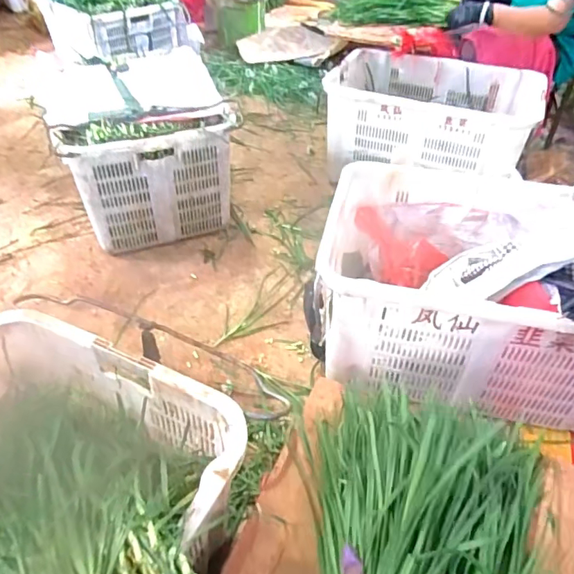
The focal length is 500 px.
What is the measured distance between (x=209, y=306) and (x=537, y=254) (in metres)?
0.793

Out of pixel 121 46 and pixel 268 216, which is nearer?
pixel 268 216

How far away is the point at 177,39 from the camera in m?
2.510

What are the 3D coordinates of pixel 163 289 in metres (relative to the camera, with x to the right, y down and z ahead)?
(-0.336, 0.007, 1.357)

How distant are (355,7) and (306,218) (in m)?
0.989

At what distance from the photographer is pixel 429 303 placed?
2.956 ft

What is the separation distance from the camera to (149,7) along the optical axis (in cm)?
235.6

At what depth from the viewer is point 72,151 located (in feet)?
4.004

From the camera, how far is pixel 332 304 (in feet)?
3.006

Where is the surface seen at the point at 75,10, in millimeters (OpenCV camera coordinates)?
(-950, -1242, 2232)

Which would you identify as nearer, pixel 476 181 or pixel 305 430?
pixel 305 430

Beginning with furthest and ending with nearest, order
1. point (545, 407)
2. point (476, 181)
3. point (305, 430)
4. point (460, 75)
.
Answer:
point (460, 75)
point (476, 181)
point (545, 407)
point (305, 430)

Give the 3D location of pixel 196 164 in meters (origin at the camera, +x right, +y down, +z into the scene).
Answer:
(-0.250, -0.338, 1.376)

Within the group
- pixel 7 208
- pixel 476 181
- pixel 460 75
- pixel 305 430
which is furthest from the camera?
pixel 460 75

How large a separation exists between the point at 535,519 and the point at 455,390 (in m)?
0.405

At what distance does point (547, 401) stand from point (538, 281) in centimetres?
28.0

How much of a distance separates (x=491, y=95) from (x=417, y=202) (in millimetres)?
905

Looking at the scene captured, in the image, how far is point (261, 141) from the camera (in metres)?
2.087

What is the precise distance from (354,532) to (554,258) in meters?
0.628

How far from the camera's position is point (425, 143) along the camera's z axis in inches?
62.88

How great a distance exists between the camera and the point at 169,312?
1.297 meters

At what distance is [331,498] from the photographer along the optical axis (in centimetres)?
63.6
